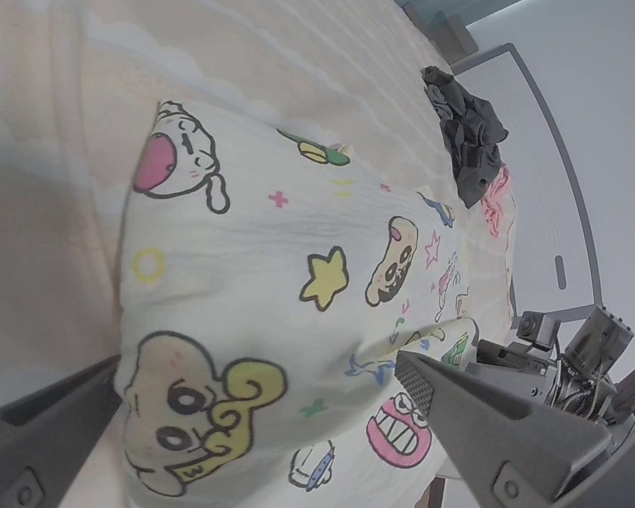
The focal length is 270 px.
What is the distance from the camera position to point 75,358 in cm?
6.0

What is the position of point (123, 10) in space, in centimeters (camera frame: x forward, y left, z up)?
(7.8, 8.8, 11.6)

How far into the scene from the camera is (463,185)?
21.85 inches

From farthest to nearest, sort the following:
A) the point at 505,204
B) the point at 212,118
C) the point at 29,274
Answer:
the point at 505,204, the point at 212,118, the point at 29,274

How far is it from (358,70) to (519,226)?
131.9 cm

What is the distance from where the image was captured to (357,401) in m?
0.098

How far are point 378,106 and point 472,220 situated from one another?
45.1 cm

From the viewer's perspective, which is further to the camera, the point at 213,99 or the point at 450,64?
the point at 450,64

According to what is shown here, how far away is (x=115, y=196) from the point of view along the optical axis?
76 mm

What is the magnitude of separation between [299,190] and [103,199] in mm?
73

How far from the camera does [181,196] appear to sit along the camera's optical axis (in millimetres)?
72

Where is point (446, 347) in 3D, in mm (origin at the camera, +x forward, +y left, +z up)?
(190, -94, -67)

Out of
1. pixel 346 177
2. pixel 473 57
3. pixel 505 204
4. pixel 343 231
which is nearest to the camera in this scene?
pixel 343 231

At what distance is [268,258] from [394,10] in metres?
1.055

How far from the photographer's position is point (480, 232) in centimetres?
69.6

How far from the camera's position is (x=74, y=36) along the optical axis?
0.202ft

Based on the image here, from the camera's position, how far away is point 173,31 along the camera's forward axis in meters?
0.100

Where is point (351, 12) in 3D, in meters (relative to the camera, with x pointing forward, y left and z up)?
(0.343, -0.072, 0.381)

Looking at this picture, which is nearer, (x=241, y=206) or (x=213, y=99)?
(x=241, y=206)

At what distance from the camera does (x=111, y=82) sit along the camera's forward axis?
76 mm

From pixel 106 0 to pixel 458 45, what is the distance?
202.0 cm

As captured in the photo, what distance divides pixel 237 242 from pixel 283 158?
47 mm
